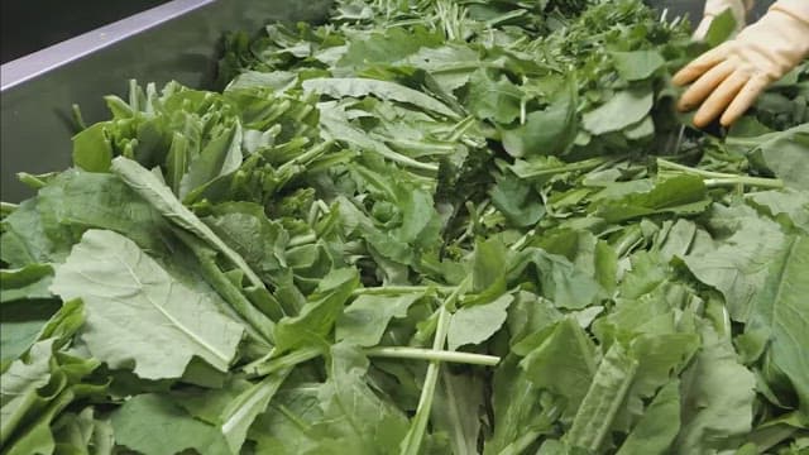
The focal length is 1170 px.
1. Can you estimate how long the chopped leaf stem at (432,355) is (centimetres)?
approx. 10.7 cm
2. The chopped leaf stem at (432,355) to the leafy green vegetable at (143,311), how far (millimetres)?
approx. 228 mm
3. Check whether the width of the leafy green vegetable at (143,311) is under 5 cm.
no
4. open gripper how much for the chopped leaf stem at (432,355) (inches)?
approx. 0.4 in
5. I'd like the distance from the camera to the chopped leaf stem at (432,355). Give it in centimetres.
approx. 93.3 cm
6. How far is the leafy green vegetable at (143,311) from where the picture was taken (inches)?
approx. 35.3 in
